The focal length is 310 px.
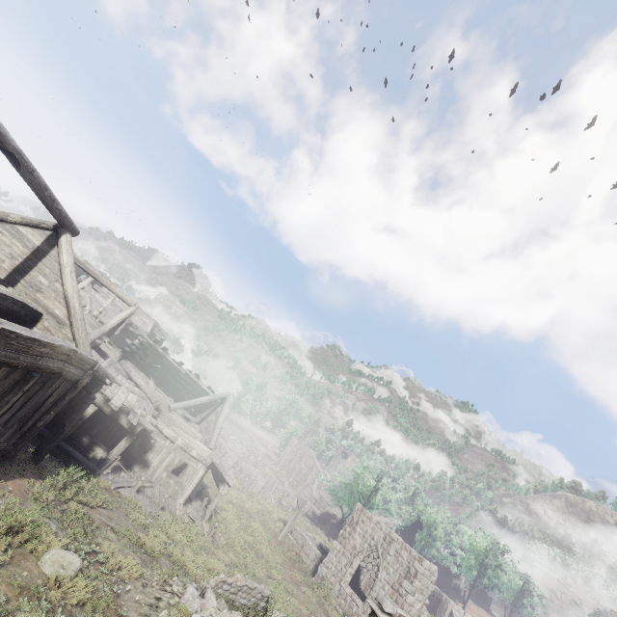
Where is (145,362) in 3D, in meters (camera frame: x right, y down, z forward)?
(-12.48, 4.09, 23.56)

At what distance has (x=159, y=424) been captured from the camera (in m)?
17.3

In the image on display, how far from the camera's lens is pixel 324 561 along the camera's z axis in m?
21.9

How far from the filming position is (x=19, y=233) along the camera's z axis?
10.8 meters

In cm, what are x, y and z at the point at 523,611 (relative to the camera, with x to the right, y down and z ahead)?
(3080, 4334, 4409)

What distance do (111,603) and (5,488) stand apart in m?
4.09

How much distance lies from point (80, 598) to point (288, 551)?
72.3ft

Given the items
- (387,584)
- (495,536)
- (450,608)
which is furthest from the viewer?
(495,536)

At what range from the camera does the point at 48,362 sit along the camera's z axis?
7.91 m

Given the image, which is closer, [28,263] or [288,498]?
[28,263]

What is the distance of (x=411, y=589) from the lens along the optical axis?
1811 cm

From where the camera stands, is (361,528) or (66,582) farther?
(361,528)

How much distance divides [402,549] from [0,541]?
69.7 feet

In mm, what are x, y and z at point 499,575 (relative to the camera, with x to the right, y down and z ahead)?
(25704, 35805, 41438)

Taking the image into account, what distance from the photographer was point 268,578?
17.2 meters

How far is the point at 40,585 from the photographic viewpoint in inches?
232

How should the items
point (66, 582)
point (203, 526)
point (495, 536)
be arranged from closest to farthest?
point (66, 582)
point (203, 526)
point (495, 536)

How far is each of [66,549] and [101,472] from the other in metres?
7.83

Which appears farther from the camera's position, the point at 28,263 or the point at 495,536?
the point at 495,536

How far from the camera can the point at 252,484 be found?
113 ft

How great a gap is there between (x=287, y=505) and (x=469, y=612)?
30580 mm

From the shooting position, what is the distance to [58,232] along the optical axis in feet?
36.3

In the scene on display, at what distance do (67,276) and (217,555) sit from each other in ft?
46.2
